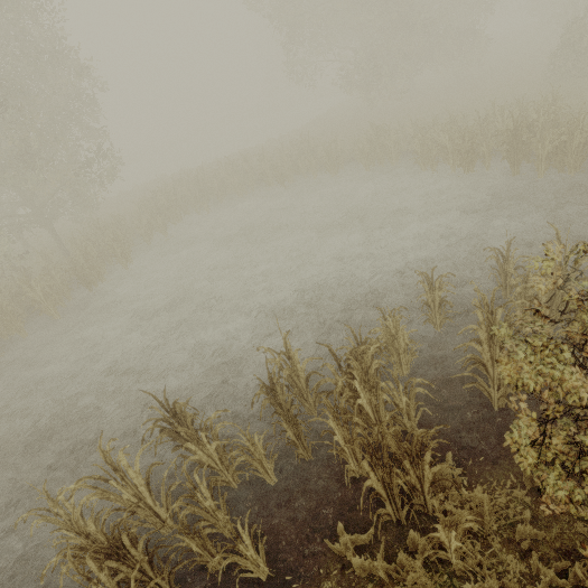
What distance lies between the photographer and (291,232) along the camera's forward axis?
1421cm

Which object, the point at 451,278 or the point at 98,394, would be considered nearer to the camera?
the point at 451,278

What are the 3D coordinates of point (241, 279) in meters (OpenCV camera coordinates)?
(-1.74, -0.50, 12.16)

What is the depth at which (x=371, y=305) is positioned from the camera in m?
8.65

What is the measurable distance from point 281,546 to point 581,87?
71.2 feet

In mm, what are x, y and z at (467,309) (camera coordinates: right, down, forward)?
(3692, 328, 7398)

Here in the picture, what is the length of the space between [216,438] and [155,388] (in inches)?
156

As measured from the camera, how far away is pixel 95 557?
412 centimetres

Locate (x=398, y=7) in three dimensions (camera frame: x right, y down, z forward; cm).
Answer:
(681, -1864, 2301)

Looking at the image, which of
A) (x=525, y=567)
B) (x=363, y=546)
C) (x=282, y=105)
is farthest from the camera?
(x=282, y=105)

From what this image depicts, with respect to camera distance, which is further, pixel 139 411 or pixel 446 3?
pixel 446 3

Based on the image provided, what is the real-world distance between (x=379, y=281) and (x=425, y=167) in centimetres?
826

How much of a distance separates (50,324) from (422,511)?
14.4 meters

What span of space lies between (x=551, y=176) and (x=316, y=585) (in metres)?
12.8

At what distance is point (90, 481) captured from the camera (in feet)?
22.9

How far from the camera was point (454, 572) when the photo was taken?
3956mm

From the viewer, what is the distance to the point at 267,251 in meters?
13.4

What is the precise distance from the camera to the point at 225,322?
33.5ft

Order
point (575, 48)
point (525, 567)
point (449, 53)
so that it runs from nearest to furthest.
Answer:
1. point (525, 567)
2. point (575, 48)
3. point (449, 53)

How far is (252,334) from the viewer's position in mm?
9273

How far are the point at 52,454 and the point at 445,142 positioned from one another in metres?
15.4

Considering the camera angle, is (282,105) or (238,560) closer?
(238,560)

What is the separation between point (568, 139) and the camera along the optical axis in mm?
10167
